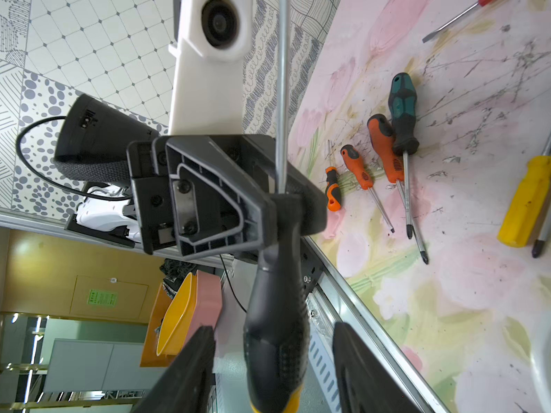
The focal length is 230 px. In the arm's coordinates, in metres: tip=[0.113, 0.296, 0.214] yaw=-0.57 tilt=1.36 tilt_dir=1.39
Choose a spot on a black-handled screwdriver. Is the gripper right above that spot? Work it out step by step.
Black-handled screwdriver: at (276, 324)
Going straight down, the gripper lands at: (272, 336)
Gap right in the image ≈ 0.008 m
Gap up in the image ≈ 0.003 m
Image right, in the arm's axes = (cos(yaw), sin(yaw)) = (cos(-0.57), sin(-0.57)) = (0.842, -0.540)
Image up, in the arm's axes = (-sin(yaw), cos(yaw)) = (0.540, 0.842)
Move = gap right × image right + gap up × image up = 0.008 × (0.842, -0.540) + 0.003 × (0.540, 0.842) = (0.008, -0.002) m
Goal = tip + move = (0.113, 0.296) + (0.008, -0.002) = (0.121, 0.294) m
Distance to move = √(0.008² + (-0.002)²) = 0.008 m
Lined up (within 0.02 m)? 0.008 < 0.02, so yes
